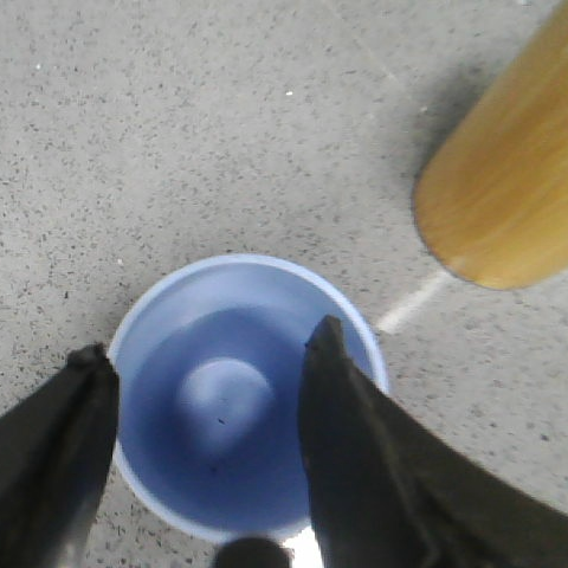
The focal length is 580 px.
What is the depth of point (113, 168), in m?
0.297
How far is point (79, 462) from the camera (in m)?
0.091
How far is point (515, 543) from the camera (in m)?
0.061
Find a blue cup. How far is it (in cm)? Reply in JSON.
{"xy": [207, 352], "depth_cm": 22.0}
